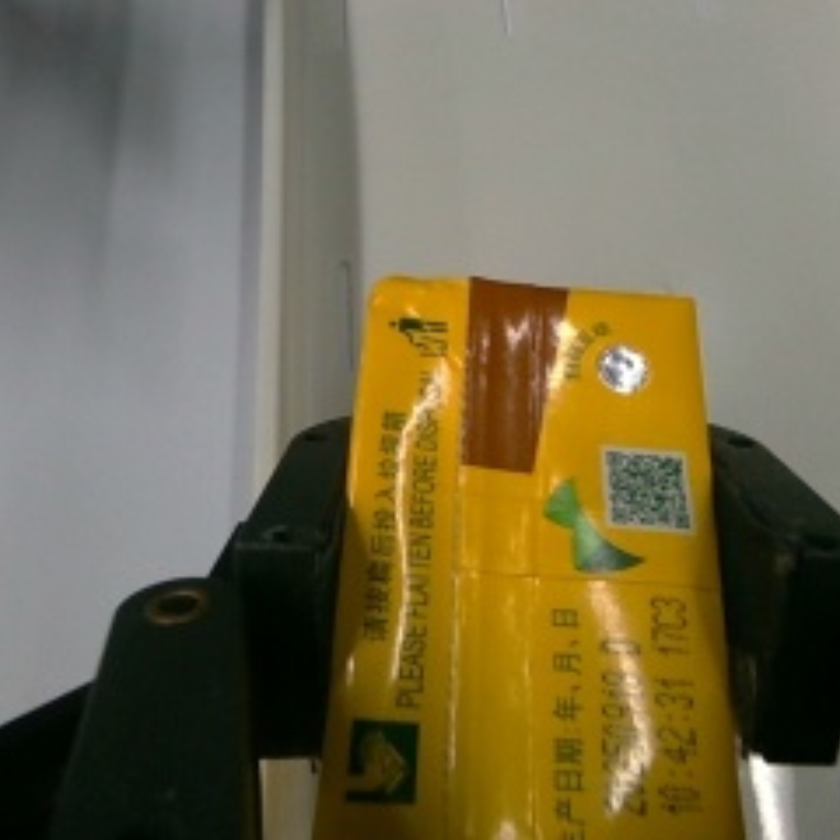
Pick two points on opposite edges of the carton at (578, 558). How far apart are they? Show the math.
Actual size ~ 3.9 cm
Edges: (348, 558), (715, 558)
Size in pixels = 715 - 348 = 367 px
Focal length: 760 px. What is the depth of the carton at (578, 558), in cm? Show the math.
Distance from the camera = focal length * actual size / size in pixels = 760 * 3.9 / 367 = 8.1 cm
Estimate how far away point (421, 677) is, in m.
0.076
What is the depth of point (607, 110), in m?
0.239
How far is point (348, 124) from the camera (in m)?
0.237
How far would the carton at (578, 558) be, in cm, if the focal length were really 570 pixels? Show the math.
Distance from the camera = focal length * actual size / size in pixels = 570 * 3.9 / 367 = 6.1 cm
